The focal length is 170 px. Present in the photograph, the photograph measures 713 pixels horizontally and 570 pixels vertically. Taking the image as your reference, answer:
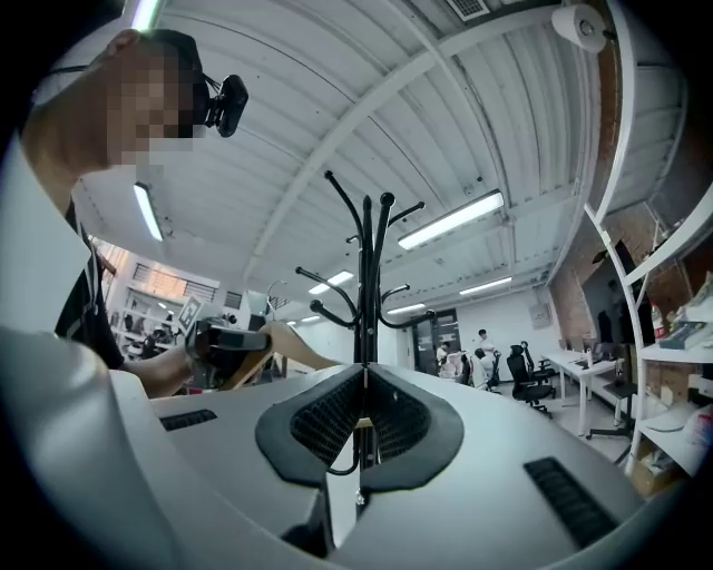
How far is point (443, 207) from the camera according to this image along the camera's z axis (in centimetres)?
187.2

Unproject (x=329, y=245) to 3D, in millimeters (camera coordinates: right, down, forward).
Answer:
(-544, -623, 2646)

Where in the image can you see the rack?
[364, 278]

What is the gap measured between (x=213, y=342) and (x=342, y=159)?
67.93 inches

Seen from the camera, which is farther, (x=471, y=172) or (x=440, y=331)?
(x=440, y=331)

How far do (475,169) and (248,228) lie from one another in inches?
119.57

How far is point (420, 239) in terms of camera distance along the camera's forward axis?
186.4 cm

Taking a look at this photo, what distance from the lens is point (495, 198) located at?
1.213 meters

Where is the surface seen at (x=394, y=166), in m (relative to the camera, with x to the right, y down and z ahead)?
(0.313, -1.149, 1.429)

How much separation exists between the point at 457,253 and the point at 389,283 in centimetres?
178.1

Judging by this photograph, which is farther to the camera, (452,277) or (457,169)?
(452,277)

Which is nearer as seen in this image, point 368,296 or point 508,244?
point 368,296

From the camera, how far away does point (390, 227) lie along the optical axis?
2267mm

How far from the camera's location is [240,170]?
1346 mm

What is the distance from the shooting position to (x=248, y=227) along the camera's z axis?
2.184 meters

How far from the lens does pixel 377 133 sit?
44.54 inches

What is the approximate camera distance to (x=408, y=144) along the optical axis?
1207mm

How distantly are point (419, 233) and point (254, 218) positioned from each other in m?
2.193
